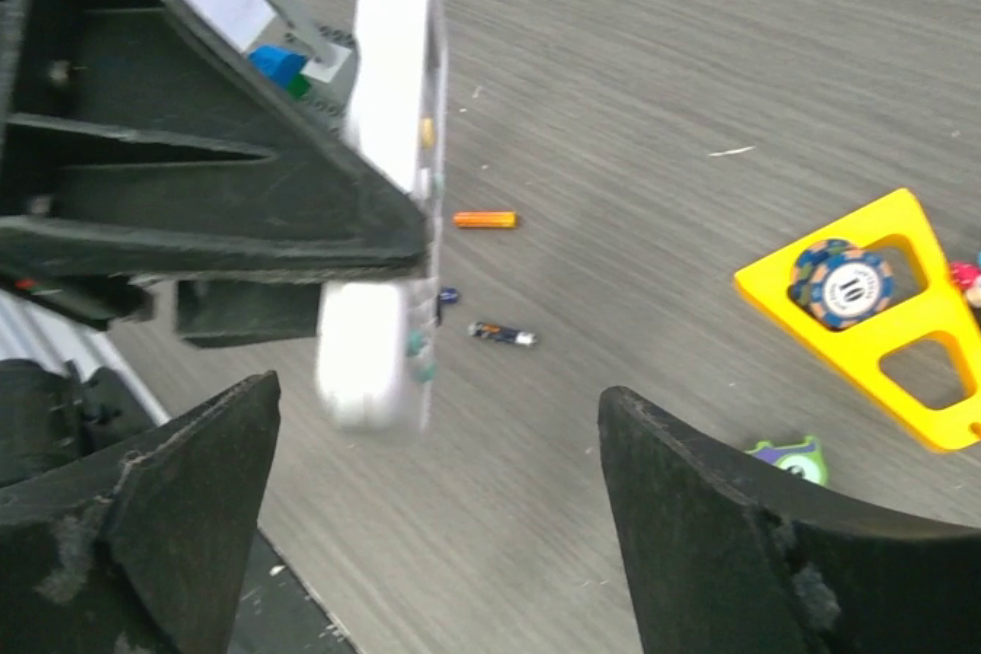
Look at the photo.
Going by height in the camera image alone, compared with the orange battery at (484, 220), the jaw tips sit lower.
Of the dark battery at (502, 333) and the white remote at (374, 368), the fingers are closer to the white remote.
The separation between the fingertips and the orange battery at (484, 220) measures 284mm.
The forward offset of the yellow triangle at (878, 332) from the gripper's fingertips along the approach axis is 113mm.
